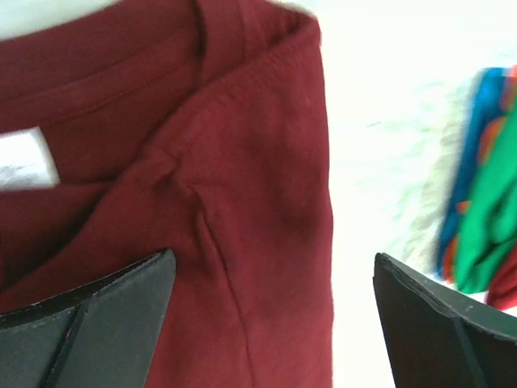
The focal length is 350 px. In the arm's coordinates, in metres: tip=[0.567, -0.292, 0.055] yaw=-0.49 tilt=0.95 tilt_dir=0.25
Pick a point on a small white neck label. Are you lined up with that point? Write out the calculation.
Small white neck label: at (27, 161)
Going straight down, the gripper lands at: (235, 243)
Offset right in the image: about -0.073 m
Offset up in the image: about 0.045 m
Image right, in the arm's axes = (cos(yaw), sin(yaw)) = (cos(-0.49), sin(-0.49)) = (0.882, -0.471)
Image up, in the arm's axes = (-sin(yaw), cos(yaw)) = (0.471, 0.882)
Move = offset right * image right + offset up * image up = -0.073 * (0.882, -0.471) + 0.045 * (0.471, 0.882) = (-0.043, 0.074) m
Goal = tip + move = (0.567, -0.292) + (-0.043, 0.074) = (0.524, -0.218) m
Distance to move = sqrt((-0.043)^2 + 0.074^2) = 0.086 m
Lined up (within 0.02 m)? 0.086 >= 0.02, so no
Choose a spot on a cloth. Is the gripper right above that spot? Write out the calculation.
Cloth: at (508, 184)
Going straight down, the gripper lands at: (235, 243)
Offset right in the image: about 0.261 m
Offset up in the image: about 0.000 m
Image right, in the arm's axes = (cos(yaw), sin(yaw)) = (cos(-0.49), sin(-0.49)) = (0.882, -0.471)
Image up, in the arm's axes = (-sin(yaw), cos(yaw)) = (0.471, 0.882)
Move = offset right * image right + offset up * image up = 0.261 * (0.882, -0.471) + 0.000 * (0.471, 0.882) = (0.230, -0.123) m
Goal = tip + move = (0.567, -0.292) + (0.230, -0.123) = (0.797, -0.415) m
Distance to move = sqrt(0.230^2 + (-0.123)^2) = 0.261 m
Lined up (within 0.02 m)? 0.261 >= 0.02, so no
